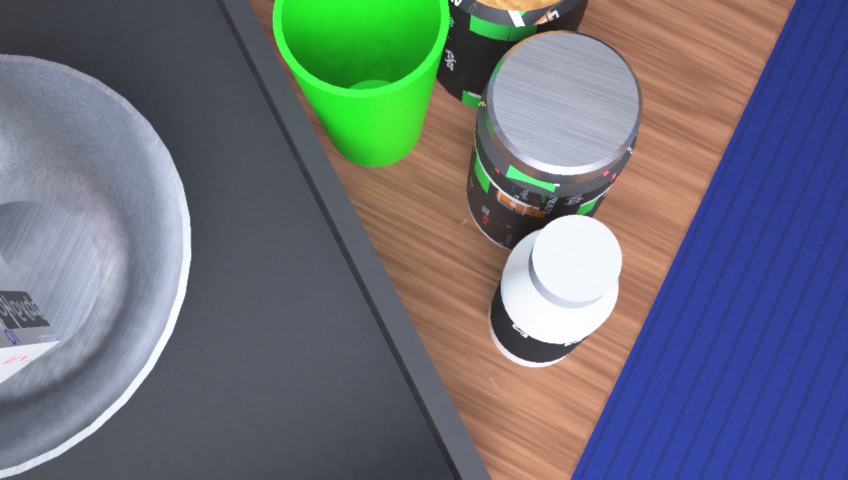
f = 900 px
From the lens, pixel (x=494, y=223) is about 0.40m away.
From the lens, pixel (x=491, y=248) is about 0.43m away.
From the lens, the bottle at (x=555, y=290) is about 0.30m away.
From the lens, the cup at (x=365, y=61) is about 0.43m away.
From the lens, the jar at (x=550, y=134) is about 0.32m away.
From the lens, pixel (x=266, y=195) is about 0.43m away.
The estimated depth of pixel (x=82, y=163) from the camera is 0.42m.
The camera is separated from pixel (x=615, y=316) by 0.42m.
